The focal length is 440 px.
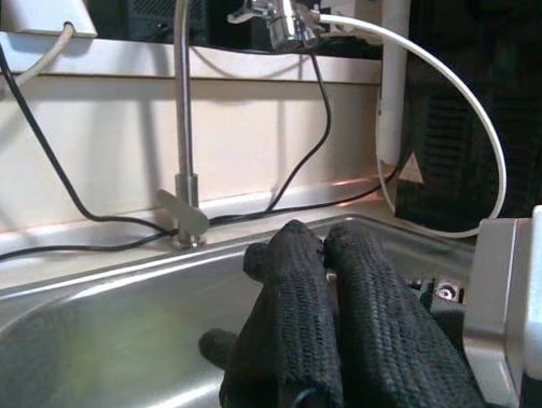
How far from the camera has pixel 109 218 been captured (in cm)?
48.9

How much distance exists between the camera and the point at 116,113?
1.752 ft

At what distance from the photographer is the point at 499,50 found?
0.506 meters

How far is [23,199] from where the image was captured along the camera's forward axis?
497mm

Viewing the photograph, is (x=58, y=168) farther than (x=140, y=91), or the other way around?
(x=140, y=91)

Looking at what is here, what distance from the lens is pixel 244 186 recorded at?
2.183 ft

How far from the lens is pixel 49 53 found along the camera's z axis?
16.11 inches

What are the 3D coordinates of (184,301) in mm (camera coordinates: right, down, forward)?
(-101, 115, 508)

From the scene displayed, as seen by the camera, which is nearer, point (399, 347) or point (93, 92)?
point (399, 347)

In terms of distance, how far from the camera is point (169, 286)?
0.495 meters

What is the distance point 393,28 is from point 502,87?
0.168m

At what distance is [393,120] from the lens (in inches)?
25.91

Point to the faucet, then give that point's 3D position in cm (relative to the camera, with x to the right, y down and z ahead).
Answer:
(184, 122), at (-10.1, -9.4, 51.5)

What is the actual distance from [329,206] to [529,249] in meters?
0.634

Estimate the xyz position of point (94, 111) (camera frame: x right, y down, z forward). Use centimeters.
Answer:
(-20.7, -10.7, 51.8)

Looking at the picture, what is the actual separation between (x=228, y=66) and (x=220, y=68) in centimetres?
1.2

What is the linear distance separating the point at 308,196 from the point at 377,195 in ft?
0.443

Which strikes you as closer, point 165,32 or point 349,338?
point 349,338
